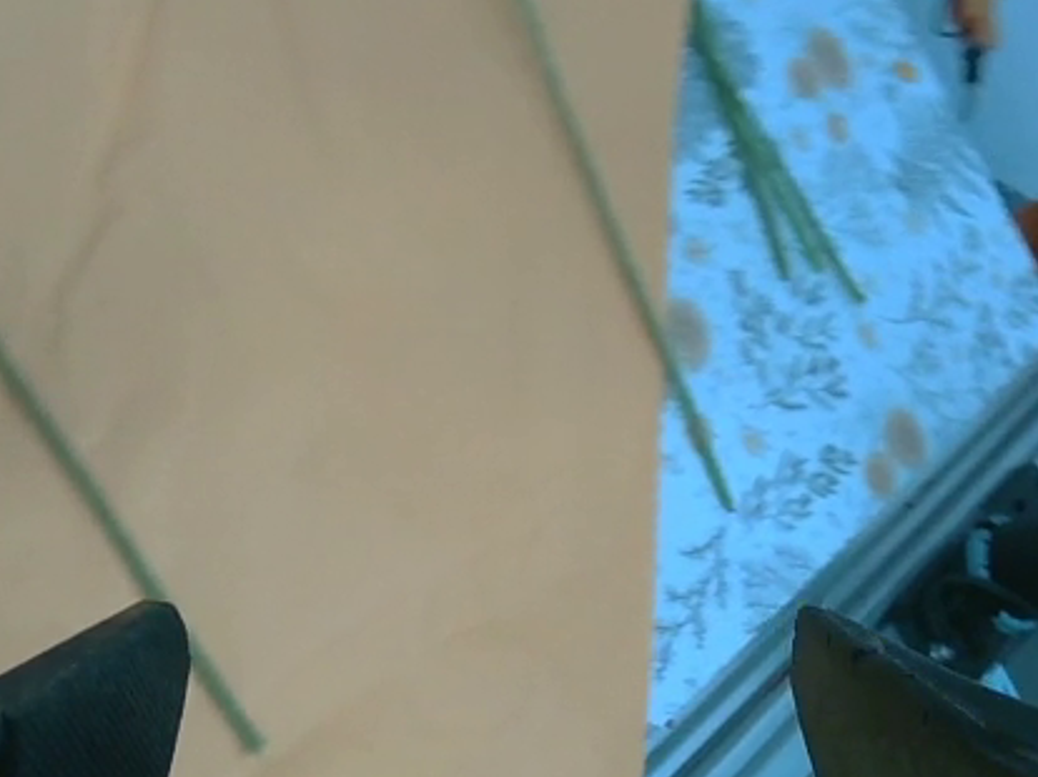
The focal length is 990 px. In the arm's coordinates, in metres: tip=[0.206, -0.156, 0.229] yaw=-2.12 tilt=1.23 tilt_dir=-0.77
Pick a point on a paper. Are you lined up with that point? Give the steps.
Paper: at (231, 154)
Where the gripper would land if lowered straight down: (158, 720)
Error right in the picture ≈ 0.006 m
Error up in the picture ≈ 0.226 m
Picture right, in the arm's axes = (cos(yaw), sin(yaw)) = (cos(-2.12), sin(-2.12)) = (-0.522, -0.853)
Picture up, in the arm's axes = (-sin(yaw), cos(yaw)) = (0.853, -0.522)
Move = error right × picture right + error up × picture up = 0.006 × (-0.522, -0.853) + 0.226 × (0.853, -0.522) = (0.190, -0.123) m
Target = tip + move = (0.206, -0.156) + (0.190, -0.123) = (0.396, -0.279) m
Distance to move = √(0.190² + (-0.123)²) = 0.226 m
Lined up (within 0.02 m)? 0.226 ≥ 0.02, so no
